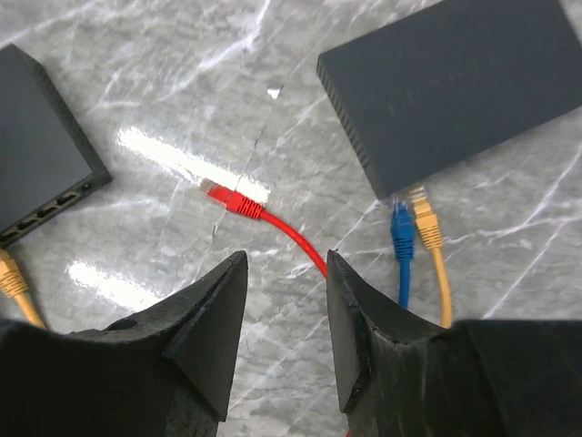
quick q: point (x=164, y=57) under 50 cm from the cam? Yes.
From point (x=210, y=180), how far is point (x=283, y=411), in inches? 6.3 in.
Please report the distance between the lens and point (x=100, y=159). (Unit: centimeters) 24.1 cm.
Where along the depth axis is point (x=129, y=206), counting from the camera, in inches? 9.5 in.
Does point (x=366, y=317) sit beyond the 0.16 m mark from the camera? No.
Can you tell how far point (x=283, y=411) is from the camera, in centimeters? 23.4 cm.
